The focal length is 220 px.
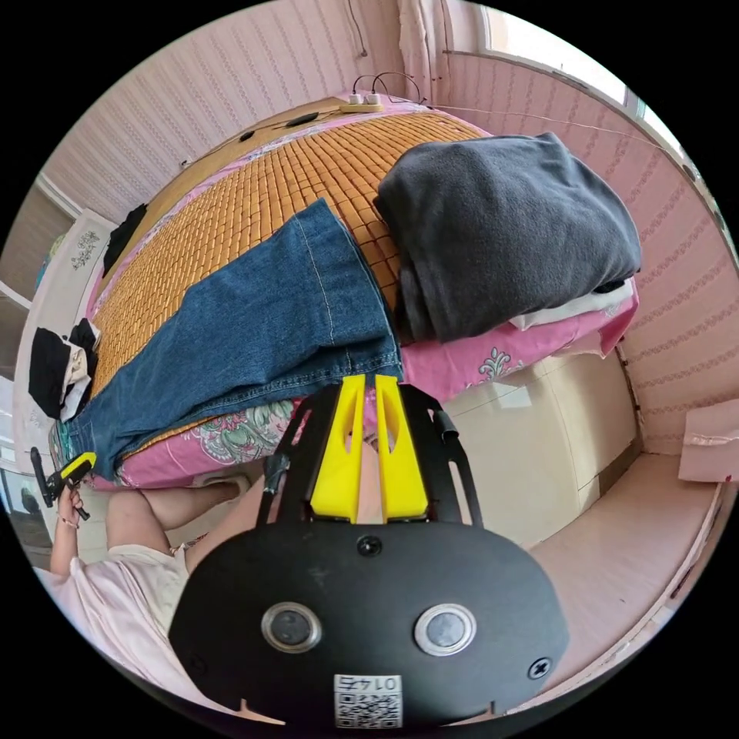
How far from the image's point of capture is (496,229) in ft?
0.46

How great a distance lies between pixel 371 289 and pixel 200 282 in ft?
1.04

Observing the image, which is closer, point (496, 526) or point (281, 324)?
point (281, 324)

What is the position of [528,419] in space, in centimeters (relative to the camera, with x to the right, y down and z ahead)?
(56.4, 14.7, 64.7)

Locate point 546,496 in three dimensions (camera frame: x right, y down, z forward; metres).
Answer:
(0.668, 0.453, 0.587)

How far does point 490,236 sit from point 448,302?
2.84 inches

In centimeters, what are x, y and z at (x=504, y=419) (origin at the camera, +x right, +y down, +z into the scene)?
(46.3, 14.5, 66.0)

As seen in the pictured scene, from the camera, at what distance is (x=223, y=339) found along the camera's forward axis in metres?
0.25

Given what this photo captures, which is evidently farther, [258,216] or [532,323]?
[258,216]

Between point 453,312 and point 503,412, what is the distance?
25.29 inches

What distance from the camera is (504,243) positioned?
0.14m

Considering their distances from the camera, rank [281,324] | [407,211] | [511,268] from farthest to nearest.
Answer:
1. [281,324]
2. [407,211]
3. [511,268]

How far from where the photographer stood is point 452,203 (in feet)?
0.50

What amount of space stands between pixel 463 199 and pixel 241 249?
35.7 centimetres

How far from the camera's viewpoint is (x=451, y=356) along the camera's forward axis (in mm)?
226

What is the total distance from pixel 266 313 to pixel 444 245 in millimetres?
217

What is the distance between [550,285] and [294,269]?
284mm

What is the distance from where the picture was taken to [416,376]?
232 millimetres

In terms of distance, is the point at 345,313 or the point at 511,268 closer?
the point at 511,268

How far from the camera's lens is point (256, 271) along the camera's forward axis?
269mm

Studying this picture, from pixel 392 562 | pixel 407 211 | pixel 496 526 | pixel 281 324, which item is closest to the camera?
pixel 392 562

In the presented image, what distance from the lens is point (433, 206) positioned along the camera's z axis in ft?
0.54

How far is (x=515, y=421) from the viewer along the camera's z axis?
2.144 ft
